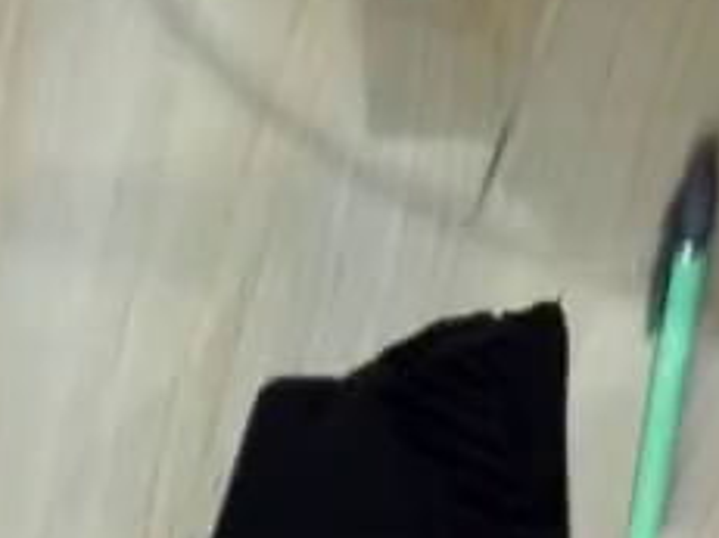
Q1. how about the green pen at (x=667, y=396), is it farther than 200mm from the camera
A1. Yes

Q2. Give me the depth of the point at (x=178, y=508).
A2. 394mm

Q3. Work out how far the point at (x=617, y=132) is from the camera's viewpoint.
A3. 321mm

Q4. how about the point at (x=701, y=116), is it farther than 400mm from the camera
A4. No

Q5. How much distance separates the camera from the point at (x=365, y=41)?
A5. 324mm

Q6. Calculate the distance from the green pen at (x=667, y=396) to the point at (x=328, y=107).
A6. 136mm

Q7. how far the point at (x=701, y=116) from the point at (x=365, y=41)
A7. 98mm

